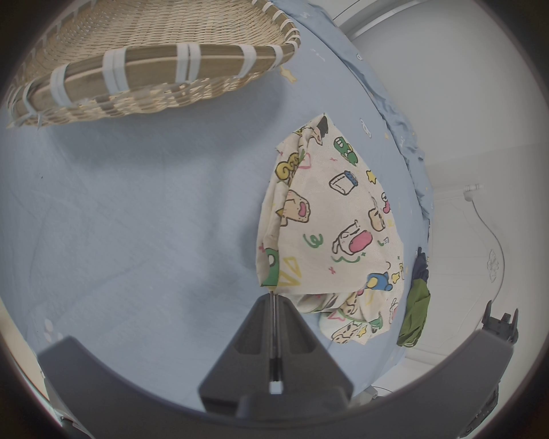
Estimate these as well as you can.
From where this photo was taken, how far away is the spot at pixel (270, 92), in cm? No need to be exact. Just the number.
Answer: 14
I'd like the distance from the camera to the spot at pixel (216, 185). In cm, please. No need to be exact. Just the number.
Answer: 11
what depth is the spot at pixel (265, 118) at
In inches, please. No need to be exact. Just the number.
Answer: 5
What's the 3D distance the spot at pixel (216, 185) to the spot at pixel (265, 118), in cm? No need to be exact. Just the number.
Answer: 9
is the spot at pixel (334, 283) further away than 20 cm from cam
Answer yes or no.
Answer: No.
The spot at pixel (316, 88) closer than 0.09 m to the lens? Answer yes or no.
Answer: No.
